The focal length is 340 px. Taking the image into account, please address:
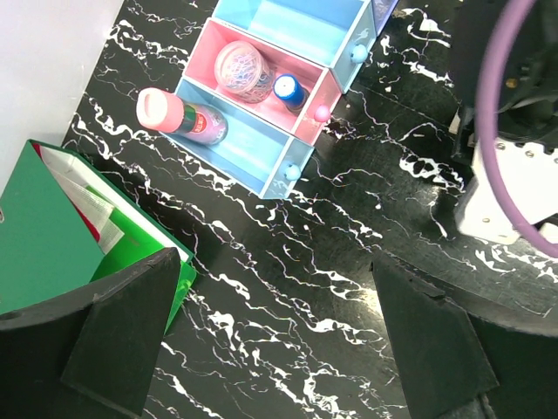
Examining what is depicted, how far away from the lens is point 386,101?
39.4 cm

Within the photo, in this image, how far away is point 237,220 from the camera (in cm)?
45.9

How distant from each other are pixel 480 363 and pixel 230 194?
41.2cm

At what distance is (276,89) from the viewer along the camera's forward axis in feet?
1.208

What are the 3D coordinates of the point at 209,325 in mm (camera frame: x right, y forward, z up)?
(-98, 471, -156)

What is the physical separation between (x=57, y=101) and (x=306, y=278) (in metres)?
0.478

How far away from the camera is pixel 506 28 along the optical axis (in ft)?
0.452

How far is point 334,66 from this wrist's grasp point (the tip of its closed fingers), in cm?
25.8

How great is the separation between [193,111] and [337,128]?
172mm

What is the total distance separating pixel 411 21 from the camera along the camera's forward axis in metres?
0.386

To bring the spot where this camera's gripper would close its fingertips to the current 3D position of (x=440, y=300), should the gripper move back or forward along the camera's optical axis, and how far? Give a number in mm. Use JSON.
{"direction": "back", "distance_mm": 60}

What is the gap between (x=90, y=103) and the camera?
557 mm

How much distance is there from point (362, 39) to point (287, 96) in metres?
0.102

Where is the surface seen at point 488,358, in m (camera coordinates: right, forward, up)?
(0.042, 0.068, -0.029)

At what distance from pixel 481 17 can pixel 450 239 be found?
0.263m

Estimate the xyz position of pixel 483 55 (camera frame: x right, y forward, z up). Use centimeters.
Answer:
(9.5, 15.7, 7.4)

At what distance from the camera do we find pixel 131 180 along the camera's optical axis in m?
0.523

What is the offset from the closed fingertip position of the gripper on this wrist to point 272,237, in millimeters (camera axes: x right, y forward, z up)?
(-8, 292, -13)

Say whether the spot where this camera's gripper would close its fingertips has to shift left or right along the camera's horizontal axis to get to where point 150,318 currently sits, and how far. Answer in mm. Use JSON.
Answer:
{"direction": "left", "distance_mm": 43}

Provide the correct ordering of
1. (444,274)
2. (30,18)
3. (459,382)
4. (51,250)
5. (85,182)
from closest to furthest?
(459,382)
(444,274)
(51,250)
(30,18)
(85,182)

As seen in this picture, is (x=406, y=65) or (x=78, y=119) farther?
(x=78, y=119)

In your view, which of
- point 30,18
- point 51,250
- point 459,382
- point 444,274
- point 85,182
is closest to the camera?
point 459,382

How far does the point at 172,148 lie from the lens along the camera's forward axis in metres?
0.499

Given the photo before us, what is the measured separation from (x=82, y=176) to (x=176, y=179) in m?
0.184

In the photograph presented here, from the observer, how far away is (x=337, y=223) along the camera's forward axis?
1.351ft

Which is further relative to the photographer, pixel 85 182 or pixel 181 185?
pixel 85 182

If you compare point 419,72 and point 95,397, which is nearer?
point 95,397
